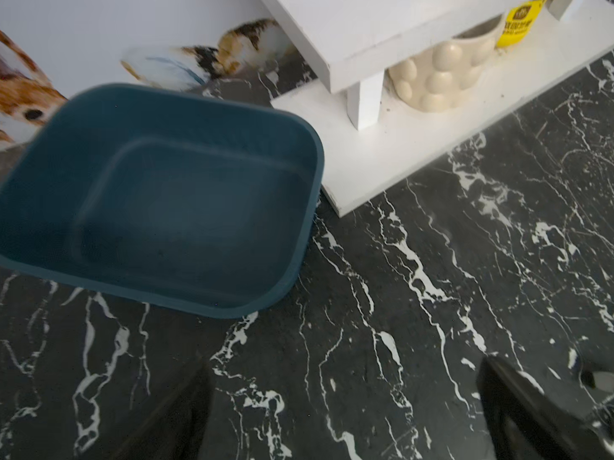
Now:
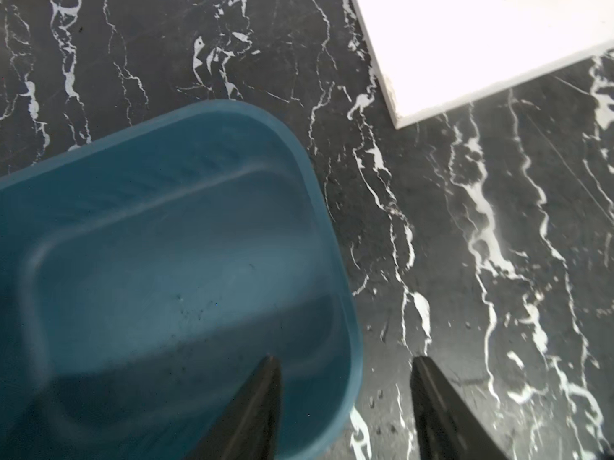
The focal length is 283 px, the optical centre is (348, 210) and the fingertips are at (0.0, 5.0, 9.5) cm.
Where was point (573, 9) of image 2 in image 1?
[425, 130]
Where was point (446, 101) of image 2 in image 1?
[368, 192]
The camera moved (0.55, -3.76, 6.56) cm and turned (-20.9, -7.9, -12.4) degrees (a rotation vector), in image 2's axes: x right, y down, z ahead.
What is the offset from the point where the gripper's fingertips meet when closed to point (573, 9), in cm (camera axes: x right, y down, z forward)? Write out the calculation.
Same point in image 1: (425, 130)
Lens distortion: small, but non-square pixels can throw off triangulation
Depth ~ 17.8 cm
Right of the camera ~ 14.3 cm
Down from the camera ~ -11.9 cm
From the fingertips = (right, down, depth) - fingertips = (14.3, -11.9, 17.8) - (0.0, 5.0, 9.5) = (14.3, -16.9, 8.3) cm
Would closing now pinch that exact spot? no
